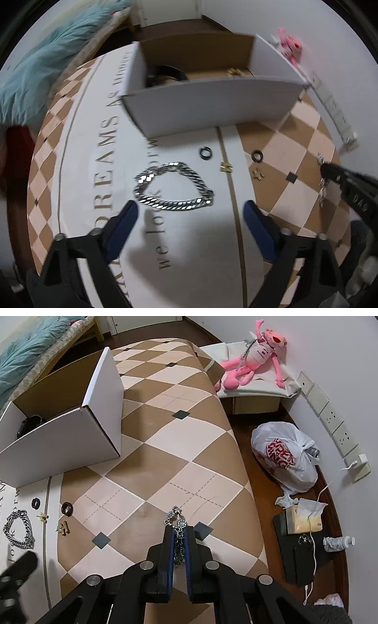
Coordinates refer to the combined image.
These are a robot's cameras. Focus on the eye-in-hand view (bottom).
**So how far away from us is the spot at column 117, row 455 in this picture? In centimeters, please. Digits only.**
15.5

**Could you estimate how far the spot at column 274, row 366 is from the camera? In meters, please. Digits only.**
0.568

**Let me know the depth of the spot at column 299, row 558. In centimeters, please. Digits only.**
44.5

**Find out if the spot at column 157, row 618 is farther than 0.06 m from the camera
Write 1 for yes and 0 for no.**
1

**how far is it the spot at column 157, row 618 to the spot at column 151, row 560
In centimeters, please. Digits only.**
6.4

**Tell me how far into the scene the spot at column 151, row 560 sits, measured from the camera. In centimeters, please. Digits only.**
8.2

